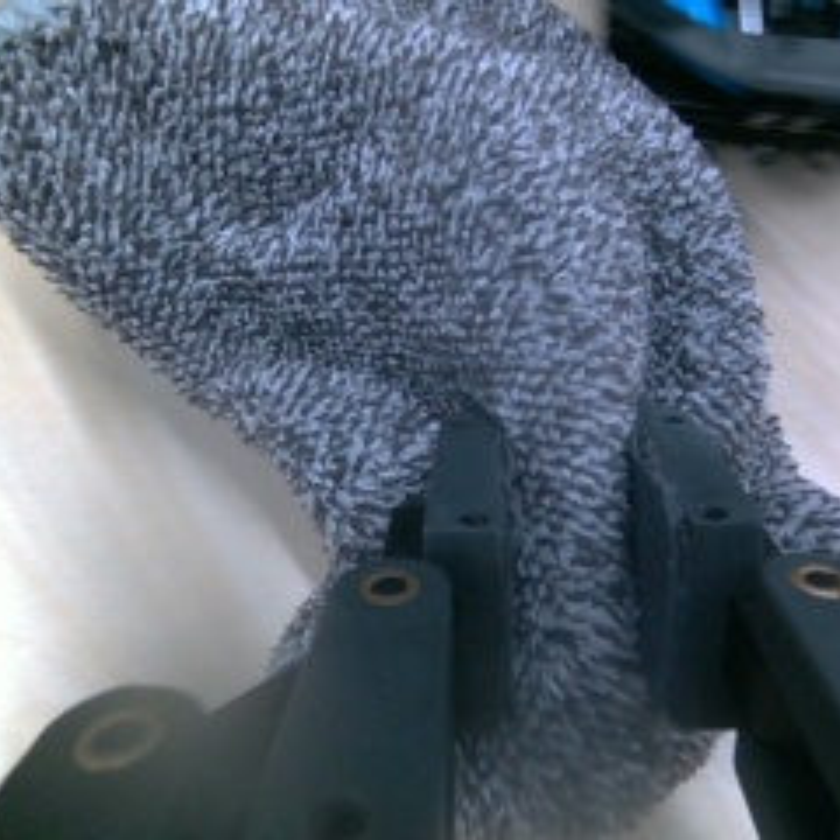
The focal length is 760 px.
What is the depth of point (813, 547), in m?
0.087
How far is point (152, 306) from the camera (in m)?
0.095
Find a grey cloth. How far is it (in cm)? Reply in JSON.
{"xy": [365, 201], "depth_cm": 9.3}
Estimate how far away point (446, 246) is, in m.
0.092
